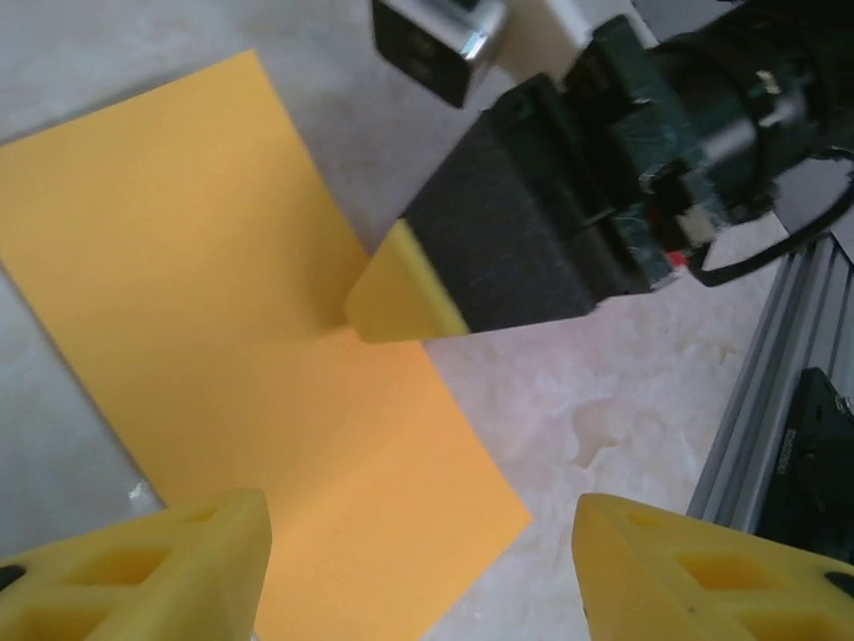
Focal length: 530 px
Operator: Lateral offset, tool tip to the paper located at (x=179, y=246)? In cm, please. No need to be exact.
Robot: left: 8 centimetres
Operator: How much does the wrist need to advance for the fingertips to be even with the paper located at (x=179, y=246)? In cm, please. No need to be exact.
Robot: 10 centimetres
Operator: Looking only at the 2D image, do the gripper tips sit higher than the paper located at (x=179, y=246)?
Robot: no
